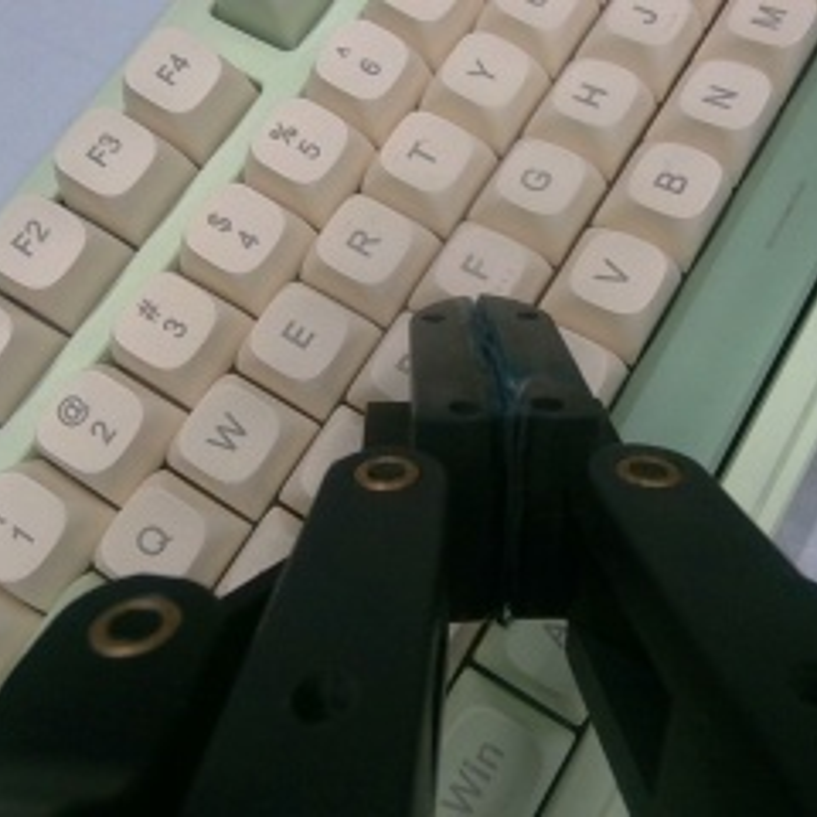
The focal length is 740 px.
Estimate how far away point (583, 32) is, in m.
0.134
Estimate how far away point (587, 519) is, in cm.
7.8
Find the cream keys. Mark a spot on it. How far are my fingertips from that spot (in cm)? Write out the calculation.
Where the fingertips would meet: at (469, 377), depth ≈ 10.8 cm
Cream keys: at (301, 335), depth ≈ 11.6 cm
Ahead = object depth − fingertip depth = 11.6 − 10.8 = 0.8 cm
Right of the fingertips ≈ -2.6 cm
Down from the fingertips ≈ -0.7 cm
Straight-line distance = √(ahead² + right² + down²) = √(0.8² + (-2.6)² + (-0.7)²) = 2.8 cm
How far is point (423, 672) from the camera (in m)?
0.054
